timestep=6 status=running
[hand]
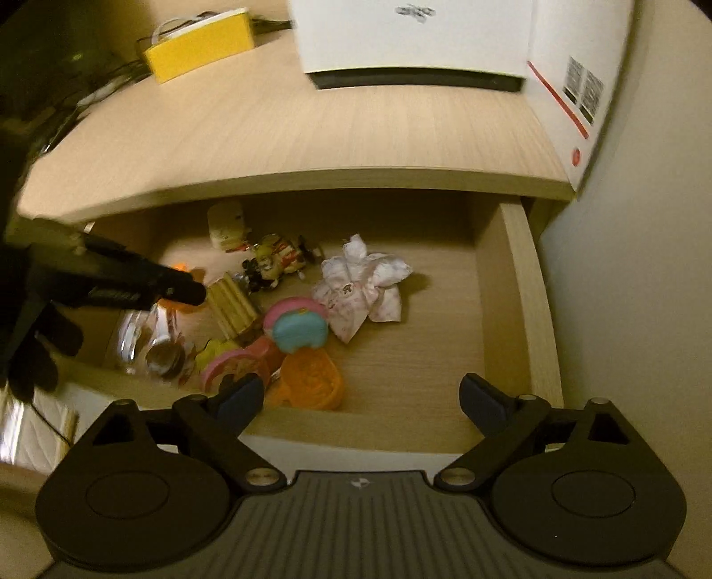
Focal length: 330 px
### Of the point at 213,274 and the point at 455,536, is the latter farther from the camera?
No

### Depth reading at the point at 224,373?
23.3 centimeters

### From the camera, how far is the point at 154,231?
36.0 centimeters

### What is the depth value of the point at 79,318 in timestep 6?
24.9 centimeters

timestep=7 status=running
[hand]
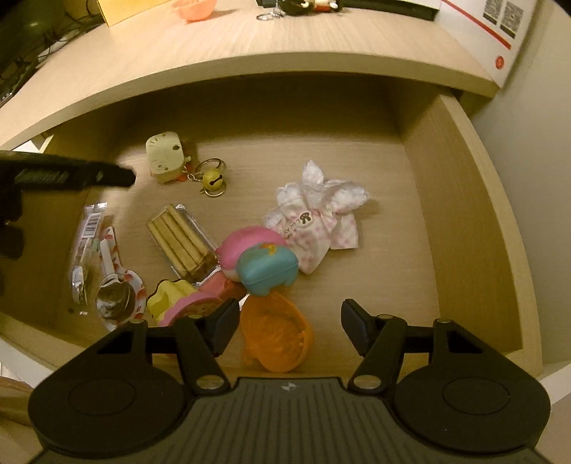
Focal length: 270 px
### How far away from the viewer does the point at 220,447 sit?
3.7 centimeters

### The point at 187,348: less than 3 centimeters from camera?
No

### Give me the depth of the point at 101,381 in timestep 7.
4.7 centimeters

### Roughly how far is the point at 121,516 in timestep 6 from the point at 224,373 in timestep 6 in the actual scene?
20.7 centimeters

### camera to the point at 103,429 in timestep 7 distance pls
3.3 centimeters

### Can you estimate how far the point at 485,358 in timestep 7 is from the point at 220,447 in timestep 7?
7.2 centimeters

